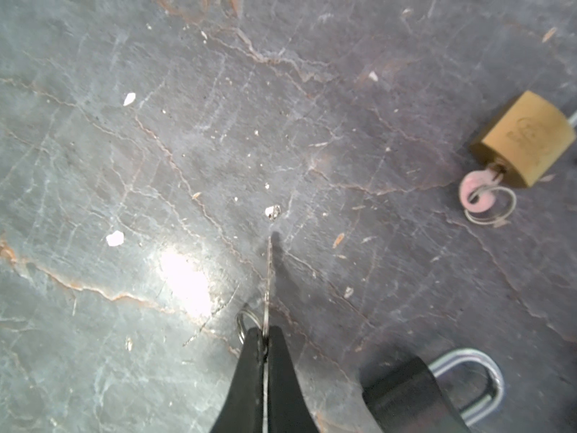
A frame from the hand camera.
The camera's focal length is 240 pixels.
I want to know how far the pink key near (475, 190) is from the camera.
=> Depth: 0.104 meters.
I want to know how far the brass padlock near (528, 138) is from the camera.
=> Depth: 0.098 meters.
I want to know how far the thin silver key near (269, 276) is from the camera.
=> Depth: 0.108 meters.
I want to know how far the dark-bodied padlock near (409, 394) is from the camera.
=> Depth: 0.101 meters.
I want to know how far the spot at (199, 353) is from the camera.
=> Depth: 0.109 meters.
I want to know how far the spot at (431, 414) is from the camera.
=> Depth: 0.101 meters.
